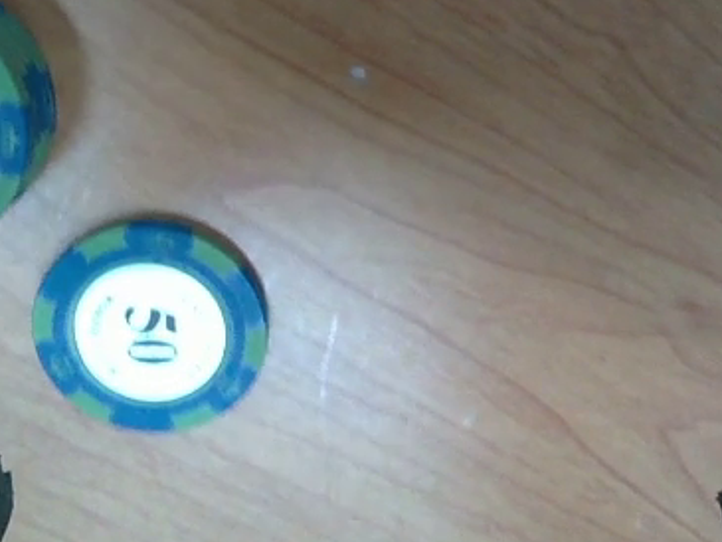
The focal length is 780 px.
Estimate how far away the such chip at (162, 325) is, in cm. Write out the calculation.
Actual size ~ 3.9 cm
Edge pixels: (32, 325), (266, 325)
Apparent size = 266 - 32 = 234 px
Depth = focal length * actual size / apparent size = 780 * 3.9 / 234 = 13.0 cm
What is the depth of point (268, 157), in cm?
12.6
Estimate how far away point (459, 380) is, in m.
0.14
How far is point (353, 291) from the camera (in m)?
0.13
